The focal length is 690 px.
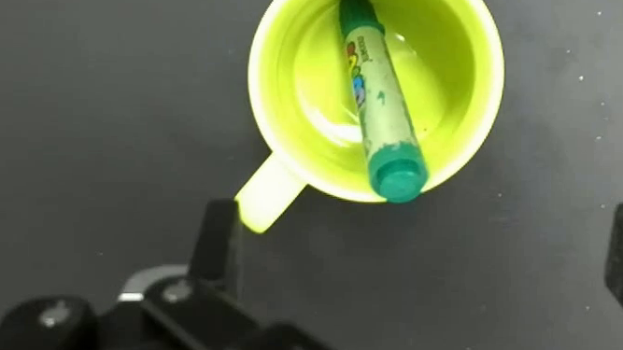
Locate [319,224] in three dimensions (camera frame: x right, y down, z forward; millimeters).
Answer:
(4, 24, 339)

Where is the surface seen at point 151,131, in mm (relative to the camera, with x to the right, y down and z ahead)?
(-79, -22, 339)

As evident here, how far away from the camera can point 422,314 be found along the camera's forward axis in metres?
0.34

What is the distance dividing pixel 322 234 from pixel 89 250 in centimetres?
12.0

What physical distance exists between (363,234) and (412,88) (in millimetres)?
76

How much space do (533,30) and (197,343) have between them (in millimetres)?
262

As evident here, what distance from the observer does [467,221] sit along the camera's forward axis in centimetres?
33.3

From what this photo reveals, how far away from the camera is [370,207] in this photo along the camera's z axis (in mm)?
336

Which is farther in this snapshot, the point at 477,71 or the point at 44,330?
the point at 477,71

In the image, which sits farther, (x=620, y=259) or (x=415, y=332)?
(x=415, y=332)

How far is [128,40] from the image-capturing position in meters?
0.33

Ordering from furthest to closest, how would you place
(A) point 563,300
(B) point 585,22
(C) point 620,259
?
1. (A) point 563,300
2. (B) point 585,22
3. (C) point 620,259

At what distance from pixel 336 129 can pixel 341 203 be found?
0.04 meters

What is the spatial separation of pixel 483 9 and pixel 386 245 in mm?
146

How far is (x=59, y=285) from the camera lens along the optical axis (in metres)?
0.35

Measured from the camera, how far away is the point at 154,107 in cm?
33.7

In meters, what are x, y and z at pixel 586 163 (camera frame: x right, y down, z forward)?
(0.129, -0.005, 0.324)

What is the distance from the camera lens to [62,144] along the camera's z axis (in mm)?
343

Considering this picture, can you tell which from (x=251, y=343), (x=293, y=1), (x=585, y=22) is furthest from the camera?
(x=585, y=22)

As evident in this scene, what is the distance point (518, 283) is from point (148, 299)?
257mm

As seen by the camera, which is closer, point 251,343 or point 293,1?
point 251,343

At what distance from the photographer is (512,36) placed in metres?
0.32

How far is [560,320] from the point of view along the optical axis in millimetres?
336
